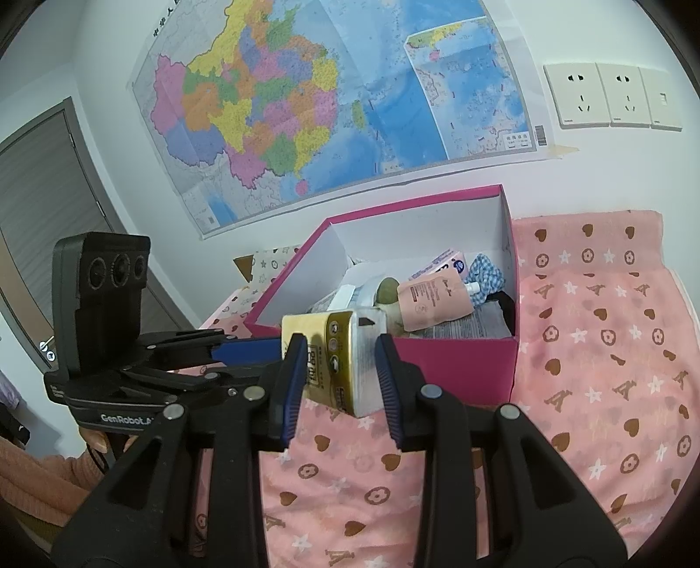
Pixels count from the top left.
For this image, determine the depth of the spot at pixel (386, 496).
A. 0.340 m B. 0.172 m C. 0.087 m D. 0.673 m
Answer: B. 0.172 m
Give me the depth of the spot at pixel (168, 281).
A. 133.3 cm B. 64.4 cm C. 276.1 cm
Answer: A. 133.3 cm
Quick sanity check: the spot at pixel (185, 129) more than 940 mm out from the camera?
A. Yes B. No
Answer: B. No
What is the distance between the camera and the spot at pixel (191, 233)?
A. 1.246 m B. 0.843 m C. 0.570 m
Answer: B. 0.843 m
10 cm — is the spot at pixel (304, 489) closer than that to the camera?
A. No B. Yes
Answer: A. No
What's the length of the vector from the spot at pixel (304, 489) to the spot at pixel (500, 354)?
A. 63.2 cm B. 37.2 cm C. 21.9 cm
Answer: C. 21.9 cm
